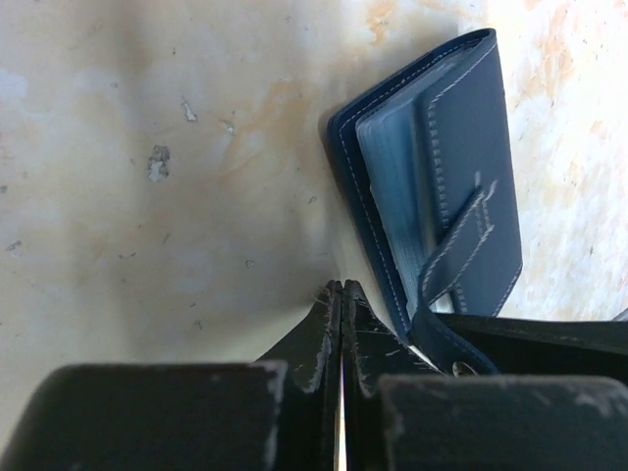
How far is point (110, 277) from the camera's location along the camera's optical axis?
0.351 ft

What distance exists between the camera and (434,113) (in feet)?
0.407

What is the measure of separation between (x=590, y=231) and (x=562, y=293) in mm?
52

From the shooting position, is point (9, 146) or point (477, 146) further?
point (477, 146)

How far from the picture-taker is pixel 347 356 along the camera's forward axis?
89mm

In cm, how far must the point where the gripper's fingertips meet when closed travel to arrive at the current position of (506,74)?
12.7

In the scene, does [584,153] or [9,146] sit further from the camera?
[584,153]

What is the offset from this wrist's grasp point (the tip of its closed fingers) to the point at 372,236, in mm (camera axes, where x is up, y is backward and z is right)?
(19, 0, 11)

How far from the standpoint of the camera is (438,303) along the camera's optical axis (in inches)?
5.41

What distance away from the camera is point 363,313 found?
117mm

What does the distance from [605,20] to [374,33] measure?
0.188m

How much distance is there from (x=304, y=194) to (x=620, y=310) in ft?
1.324

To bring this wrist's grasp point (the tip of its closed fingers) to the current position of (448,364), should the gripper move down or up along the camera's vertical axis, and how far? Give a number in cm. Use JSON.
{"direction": "down", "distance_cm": 1.8}

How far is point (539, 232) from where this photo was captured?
0.243m

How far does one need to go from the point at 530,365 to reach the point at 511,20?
0.488 ft

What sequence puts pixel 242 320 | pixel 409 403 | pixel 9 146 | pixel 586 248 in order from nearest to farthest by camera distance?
pixel 409 403 < pixel 9 146 < pixel 242 320 < pixel 586 248

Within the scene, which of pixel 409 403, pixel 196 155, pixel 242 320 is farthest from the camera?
pixel 242 320

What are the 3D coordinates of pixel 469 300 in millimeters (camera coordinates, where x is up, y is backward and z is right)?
(-24, -153, 57)

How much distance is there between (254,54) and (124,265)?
6.5cm

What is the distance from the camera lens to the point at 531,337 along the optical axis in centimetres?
11.0

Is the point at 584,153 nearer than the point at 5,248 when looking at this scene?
No

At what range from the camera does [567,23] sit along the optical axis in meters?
0.208

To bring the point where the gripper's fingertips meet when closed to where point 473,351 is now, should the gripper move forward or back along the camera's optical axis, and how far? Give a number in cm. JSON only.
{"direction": "back", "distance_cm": 3.2}

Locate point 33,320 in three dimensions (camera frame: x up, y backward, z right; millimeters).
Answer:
(-19, -99, -63)

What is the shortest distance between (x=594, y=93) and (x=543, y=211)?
8.2cm

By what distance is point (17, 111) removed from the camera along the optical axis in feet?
0.291

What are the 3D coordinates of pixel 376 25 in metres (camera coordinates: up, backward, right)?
(0.069, -0.137, 0.020)
